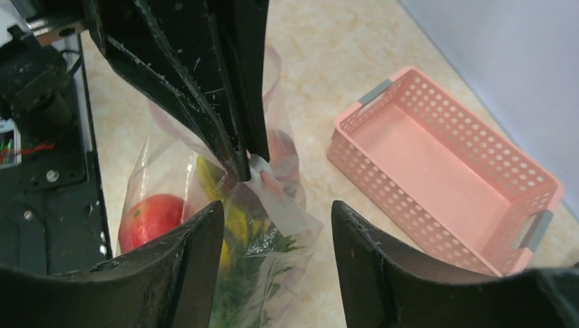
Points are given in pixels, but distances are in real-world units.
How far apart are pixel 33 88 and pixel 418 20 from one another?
78.1 centimetres

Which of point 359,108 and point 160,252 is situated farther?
point 359,108

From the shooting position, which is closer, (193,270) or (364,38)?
(193,270)

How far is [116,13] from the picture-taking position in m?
0.103

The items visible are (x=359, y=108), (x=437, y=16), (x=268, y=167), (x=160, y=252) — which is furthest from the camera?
(x=437, y=16)

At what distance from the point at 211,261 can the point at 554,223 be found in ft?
2.052

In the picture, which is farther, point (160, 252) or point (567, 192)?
point (567, 192)

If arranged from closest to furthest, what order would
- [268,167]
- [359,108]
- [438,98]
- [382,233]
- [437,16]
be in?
[382,233], [268,167], [359,108], [438,98], [437,16]

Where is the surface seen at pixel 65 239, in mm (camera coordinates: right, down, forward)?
(-269, 90, 361)

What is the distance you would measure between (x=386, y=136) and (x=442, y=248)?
8.20 inches

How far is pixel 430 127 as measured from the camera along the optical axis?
550mm

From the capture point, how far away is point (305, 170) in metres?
0.476

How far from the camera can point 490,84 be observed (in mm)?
636

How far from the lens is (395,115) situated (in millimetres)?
567

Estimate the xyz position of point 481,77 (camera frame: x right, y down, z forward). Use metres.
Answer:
(0.406, -0.184, 0.650)

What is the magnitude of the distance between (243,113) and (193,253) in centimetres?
5.7

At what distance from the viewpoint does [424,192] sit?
19.53 inches

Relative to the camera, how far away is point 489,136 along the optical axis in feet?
1.589

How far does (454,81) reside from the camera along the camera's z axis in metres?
0.653

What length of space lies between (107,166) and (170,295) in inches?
16.26

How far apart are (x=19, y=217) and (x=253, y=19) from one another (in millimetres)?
421

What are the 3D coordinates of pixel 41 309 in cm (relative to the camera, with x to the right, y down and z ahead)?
(-3.2, 1.9, 3.9)

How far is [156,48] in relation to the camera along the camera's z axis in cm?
11.4
